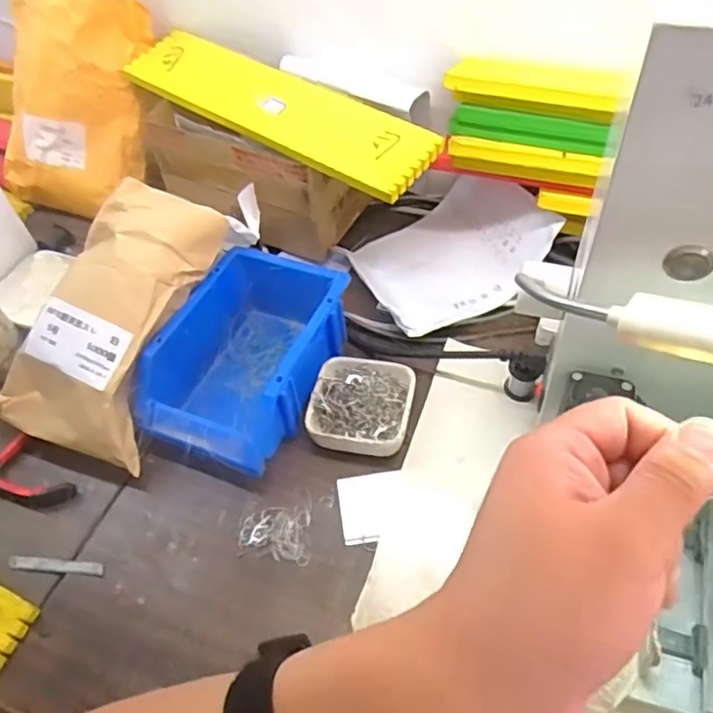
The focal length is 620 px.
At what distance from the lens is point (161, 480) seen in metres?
0.515

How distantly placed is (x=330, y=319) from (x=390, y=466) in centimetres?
13.0

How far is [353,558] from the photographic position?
0.459 m

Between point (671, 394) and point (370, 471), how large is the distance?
22.6 centimetres

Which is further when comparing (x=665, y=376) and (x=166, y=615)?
(x=166, y=615)

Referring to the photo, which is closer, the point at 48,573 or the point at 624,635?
the point at 624,635

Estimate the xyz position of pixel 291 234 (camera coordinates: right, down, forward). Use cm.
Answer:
(-6.5, -12.2, 62.6)

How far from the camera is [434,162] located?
0.543 m

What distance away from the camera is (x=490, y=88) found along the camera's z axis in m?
0.534

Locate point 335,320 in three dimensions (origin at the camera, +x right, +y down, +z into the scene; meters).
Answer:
(-0.018, -0.030, 0.528)

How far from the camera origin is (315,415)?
20.13 inches

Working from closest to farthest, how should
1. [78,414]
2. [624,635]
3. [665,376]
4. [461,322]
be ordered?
[624,635] < [665,376] < [78,414] < [461,322]

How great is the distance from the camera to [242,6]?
61.8 cm

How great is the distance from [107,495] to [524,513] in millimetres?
394

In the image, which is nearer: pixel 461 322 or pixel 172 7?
pixel 461 322

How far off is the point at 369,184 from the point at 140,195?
0.195m

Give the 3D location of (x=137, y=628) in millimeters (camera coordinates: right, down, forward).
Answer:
(-154, 191, 438)

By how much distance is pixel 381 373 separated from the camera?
0.534m

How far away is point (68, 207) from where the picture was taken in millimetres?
765

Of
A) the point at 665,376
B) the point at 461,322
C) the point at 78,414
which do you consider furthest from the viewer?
the point at 461,322

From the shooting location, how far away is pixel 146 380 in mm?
504

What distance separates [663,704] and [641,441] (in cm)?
22.5

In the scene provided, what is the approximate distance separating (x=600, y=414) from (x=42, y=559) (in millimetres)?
435
